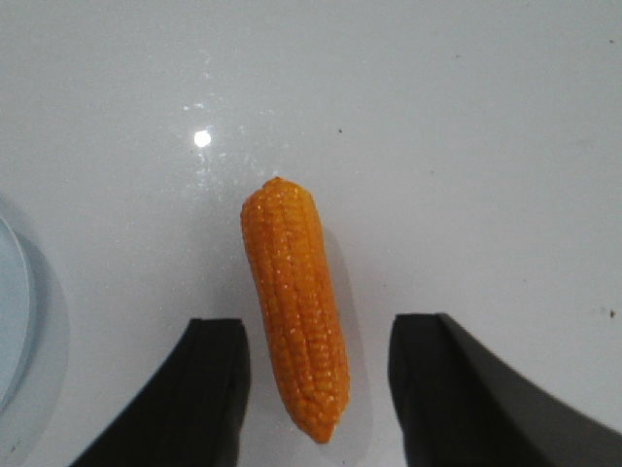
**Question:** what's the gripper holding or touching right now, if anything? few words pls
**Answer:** nothing

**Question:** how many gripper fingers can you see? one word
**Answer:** two

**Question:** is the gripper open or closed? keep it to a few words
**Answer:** it's open

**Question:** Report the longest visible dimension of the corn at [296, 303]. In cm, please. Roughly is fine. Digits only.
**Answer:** 14

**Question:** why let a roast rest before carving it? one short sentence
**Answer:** Resting helps the meat hold on to its juices when it's cut.

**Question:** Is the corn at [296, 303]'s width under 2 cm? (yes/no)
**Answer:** no

